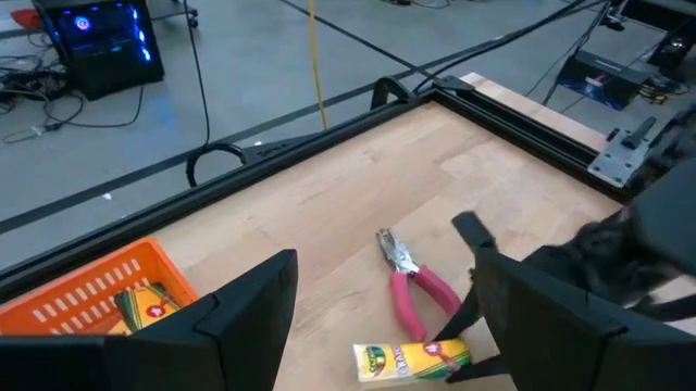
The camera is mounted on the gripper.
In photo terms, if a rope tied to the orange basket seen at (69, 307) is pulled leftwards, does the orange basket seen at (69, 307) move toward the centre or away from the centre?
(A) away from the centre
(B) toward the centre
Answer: A
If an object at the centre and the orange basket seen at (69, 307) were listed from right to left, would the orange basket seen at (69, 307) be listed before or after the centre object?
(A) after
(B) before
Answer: A
